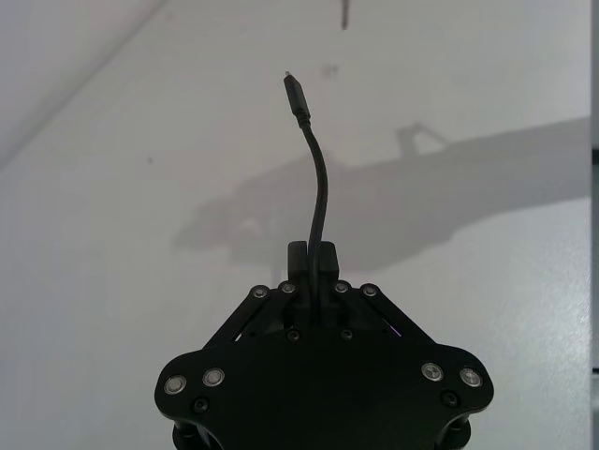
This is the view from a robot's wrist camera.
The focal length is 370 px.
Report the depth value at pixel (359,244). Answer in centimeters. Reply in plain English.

Somewhere near 24.4 cm.

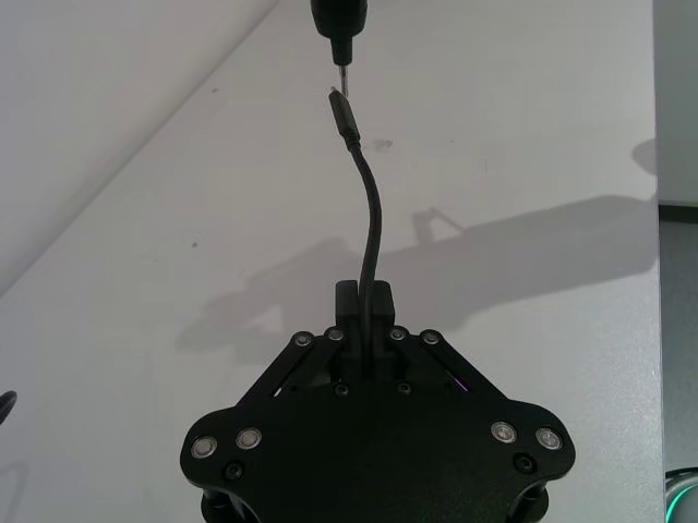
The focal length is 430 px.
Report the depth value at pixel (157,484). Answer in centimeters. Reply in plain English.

Somewhere near 26.2 cm.

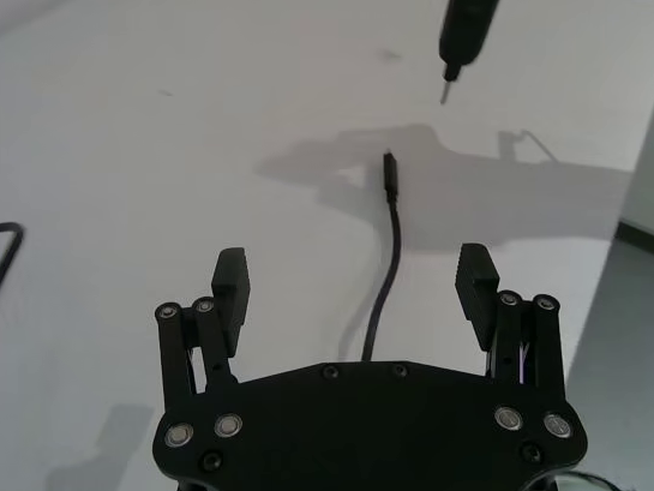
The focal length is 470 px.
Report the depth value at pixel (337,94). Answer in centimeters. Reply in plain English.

Somewhere near 42.6 cm.

